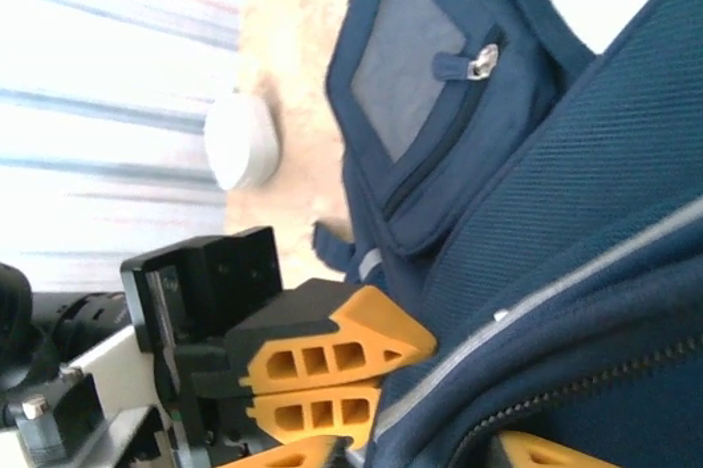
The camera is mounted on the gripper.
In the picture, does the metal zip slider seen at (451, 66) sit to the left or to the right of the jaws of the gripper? Right.
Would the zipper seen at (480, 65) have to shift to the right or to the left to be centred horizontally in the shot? Left.
